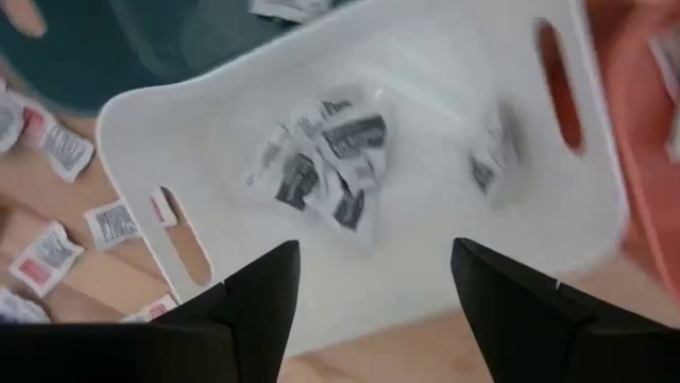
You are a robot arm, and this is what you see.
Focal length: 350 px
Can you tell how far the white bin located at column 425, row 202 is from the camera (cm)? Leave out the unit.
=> 21.9
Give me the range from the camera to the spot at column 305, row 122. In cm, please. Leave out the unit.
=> 20.5
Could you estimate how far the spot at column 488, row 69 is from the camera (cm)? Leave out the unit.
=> 19.7
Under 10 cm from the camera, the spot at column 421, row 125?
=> No.
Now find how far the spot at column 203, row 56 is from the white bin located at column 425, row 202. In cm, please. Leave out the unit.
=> 16.5
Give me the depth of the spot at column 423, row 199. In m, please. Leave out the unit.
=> 0.219
